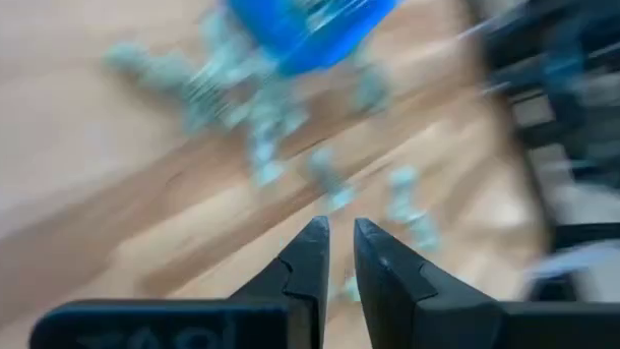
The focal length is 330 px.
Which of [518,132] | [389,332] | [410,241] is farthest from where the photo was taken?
[518,132]

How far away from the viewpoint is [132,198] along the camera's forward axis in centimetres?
21.0

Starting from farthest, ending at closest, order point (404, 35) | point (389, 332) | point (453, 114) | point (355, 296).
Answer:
point (453, 114) > point (404, 35) > point (355, 296) > point (389, 332)

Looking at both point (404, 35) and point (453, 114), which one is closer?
point (404, 35)

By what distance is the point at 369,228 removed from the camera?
10.0cm

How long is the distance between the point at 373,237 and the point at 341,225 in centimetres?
22.1

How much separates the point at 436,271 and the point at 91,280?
0.655 ft

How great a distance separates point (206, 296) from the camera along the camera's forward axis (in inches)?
8.95

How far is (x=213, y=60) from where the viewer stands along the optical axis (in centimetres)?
25.7

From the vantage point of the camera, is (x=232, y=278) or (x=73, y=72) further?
(x=232, y=278)

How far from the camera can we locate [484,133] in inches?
20.49

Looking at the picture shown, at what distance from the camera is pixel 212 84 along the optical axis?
25.3 cm

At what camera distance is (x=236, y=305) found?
36 mm

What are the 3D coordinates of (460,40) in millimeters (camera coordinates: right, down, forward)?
(239, -212, 517)

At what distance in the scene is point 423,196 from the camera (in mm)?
396

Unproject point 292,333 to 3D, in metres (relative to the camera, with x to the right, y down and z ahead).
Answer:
(-0.002, 0.020, 0.041)

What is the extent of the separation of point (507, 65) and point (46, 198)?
0.648 metres

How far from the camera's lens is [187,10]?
0.250 meters

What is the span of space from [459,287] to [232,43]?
252 mm

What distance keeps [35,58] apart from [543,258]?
2.448 ft

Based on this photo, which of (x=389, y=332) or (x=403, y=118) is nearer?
(x=389, y=332)

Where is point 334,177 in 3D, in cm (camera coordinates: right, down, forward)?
(2.3, 0.3, 30.8)

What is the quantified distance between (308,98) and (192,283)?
187 mm
